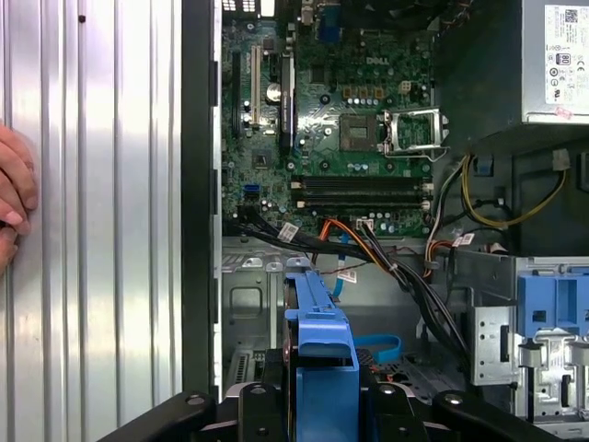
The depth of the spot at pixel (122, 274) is 41.7 cm.
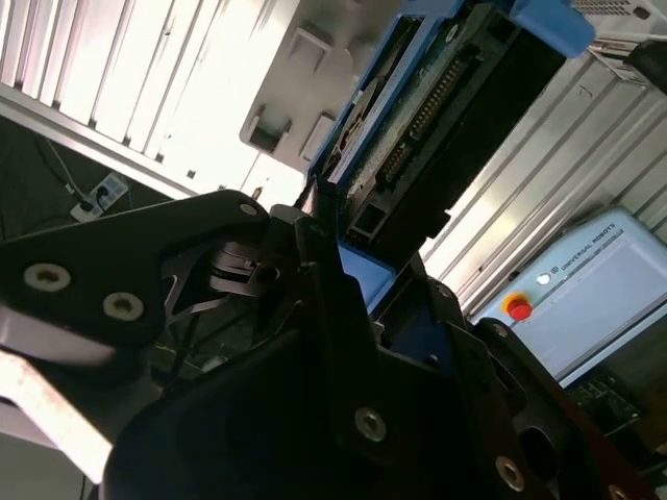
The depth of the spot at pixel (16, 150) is 130.5 cm.
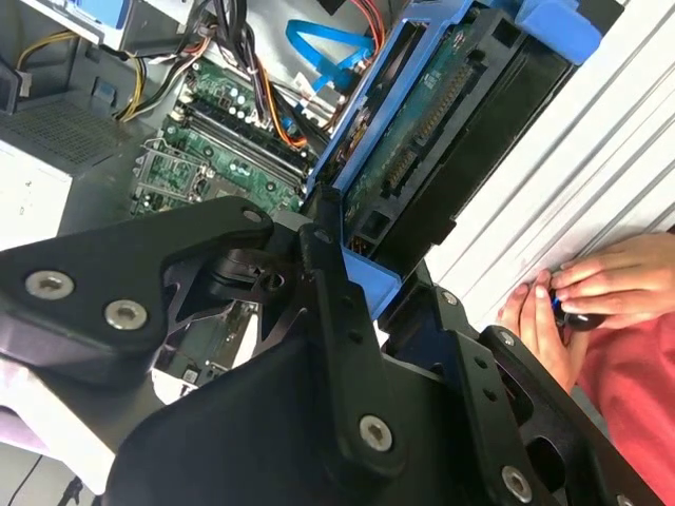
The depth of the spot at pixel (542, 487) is 7.1 cm.
